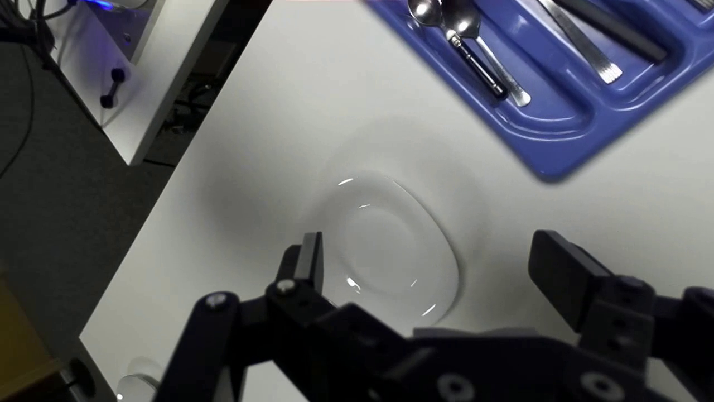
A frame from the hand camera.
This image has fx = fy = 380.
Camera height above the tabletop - 43 centimeters
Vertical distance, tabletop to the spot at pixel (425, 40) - 3 centimeters
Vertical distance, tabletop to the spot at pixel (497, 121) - 4 centimeters
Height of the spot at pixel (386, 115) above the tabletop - 0 centimeters
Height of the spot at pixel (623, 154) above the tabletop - 0 centimeters
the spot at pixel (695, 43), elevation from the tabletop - 4 centimeters
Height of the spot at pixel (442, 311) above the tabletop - 2 centimeters
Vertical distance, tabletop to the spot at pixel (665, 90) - 4 centimeters
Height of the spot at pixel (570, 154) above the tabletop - 5 centimeters
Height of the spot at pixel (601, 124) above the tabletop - 5 centimeters
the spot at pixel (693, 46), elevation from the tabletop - 4 centimeters
